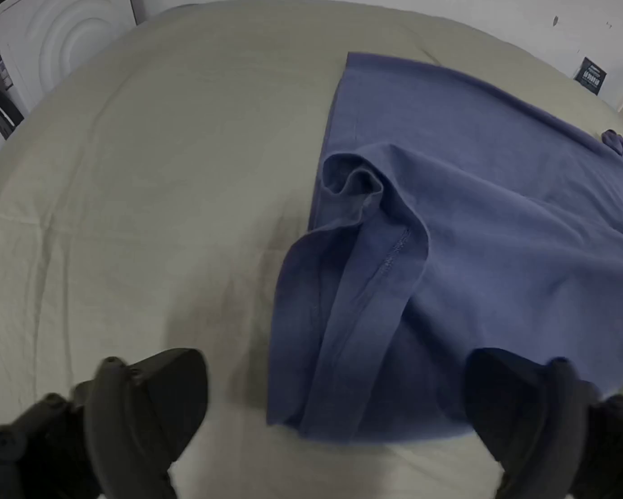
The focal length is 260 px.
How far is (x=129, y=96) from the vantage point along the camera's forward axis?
0.177 m

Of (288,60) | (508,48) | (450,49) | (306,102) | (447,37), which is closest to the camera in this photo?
(306,102)

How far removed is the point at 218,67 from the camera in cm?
18.5

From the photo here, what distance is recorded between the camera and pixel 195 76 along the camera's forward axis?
180 millimetres

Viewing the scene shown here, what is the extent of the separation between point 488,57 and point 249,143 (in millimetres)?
372

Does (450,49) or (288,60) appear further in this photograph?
(450,49)

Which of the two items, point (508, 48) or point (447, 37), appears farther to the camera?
point (508, 48)

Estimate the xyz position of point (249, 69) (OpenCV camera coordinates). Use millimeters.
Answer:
(-56, -151, 179)

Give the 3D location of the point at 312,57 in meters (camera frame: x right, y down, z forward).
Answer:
(-0.003, -0.173, 0.189)

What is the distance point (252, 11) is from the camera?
0.306 metres

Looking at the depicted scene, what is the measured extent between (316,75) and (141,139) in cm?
14.0

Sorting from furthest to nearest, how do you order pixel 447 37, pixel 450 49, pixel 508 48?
pixel 508 48 → pixel 447 37 → pixel 450 49

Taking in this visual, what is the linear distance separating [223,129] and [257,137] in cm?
2.6

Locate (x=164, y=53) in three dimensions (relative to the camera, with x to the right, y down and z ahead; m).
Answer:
(-0.193, -0.238, 0.225)

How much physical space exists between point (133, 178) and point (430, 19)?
0.573 m

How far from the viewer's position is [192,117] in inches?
5.92

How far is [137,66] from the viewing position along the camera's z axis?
0.712ft

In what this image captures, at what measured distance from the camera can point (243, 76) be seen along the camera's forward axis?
173 millimetres

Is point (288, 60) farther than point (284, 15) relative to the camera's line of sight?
No

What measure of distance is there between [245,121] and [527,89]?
1.092ft

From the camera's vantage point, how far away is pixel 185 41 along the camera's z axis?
0.795 feet

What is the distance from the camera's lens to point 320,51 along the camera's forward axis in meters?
0.195
